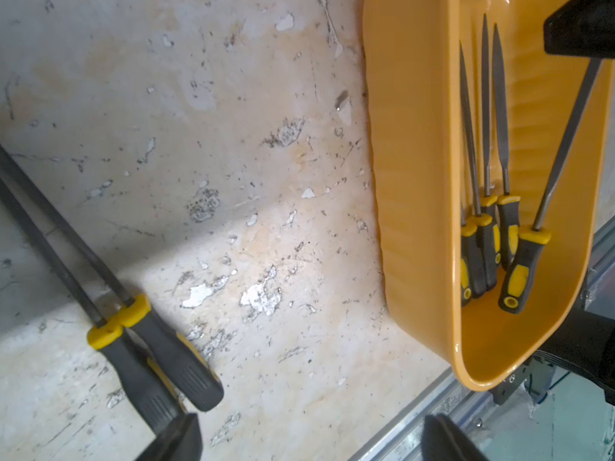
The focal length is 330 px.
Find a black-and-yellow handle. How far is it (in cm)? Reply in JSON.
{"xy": [534, 239], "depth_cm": 22.4}
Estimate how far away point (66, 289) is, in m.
0.13
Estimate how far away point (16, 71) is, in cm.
11.0
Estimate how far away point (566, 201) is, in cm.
24.0
